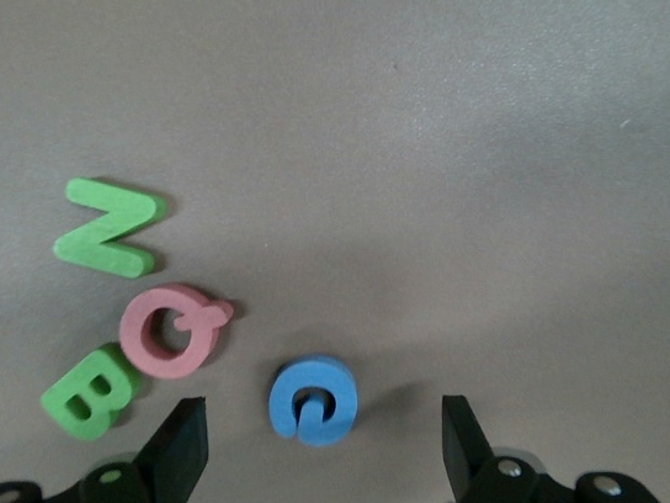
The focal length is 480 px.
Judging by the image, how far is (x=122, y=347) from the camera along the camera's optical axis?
0.559 ft

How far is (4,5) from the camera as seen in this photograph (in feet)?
0.543

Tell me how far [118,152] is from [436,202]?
0.113 m

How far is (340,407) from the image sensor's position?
0.551ft

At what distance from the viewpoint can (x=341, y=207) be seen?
0.168 meters

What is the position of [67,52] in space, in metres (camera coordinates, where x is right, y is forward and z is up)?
(-0.093, 0.166, 0.069)

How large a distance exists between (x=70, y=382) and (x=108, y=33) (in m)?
0.123

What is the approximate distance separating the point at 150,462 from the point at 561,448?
0.142 meters

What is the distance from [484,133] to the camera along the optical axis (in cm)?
16.2

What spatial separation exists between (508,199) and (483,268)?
0.026 meters

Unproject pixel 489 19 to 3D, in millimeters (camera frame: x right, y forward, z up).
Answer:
(52, 157, 79)

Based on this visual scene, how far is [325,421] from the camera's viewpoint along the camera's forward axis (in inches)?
6.69

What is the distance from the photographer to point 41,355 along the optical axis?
18.1cm

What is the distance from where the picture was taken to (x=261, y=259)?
0.564ft

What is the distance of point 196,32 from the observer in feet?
0.534

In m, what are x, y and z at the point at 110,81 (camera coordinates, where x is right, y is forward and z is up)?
(-0.078, 0.167, 0.059)

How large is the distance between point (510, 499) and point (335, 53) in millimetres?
139

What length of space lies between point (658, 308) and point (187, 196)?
0.173 m
